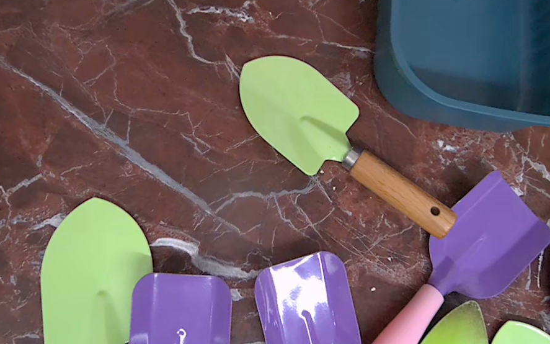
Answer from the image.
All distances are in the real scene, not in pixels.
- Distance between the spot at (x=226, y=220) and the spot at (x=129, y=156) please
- It's about 0.086 m.
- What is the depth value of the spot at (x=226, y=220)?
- 0.317 m from the camera.
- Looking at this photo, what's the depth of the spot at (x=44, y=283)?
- 0.276 m from the camera.
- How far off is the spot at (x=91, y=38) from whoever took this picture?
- Roughly 0.318 m from the viewpoint.
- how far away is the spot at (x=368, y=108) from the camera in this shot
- It's roughly 0.354 m from the lens.
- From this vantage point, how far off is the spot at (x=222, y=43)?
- Estimated at 0.339 m.
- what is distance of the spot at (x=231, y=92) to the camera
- Estimated at 0.333 m.
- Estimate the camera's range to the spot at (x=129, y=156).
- 0.310 m, roughly.
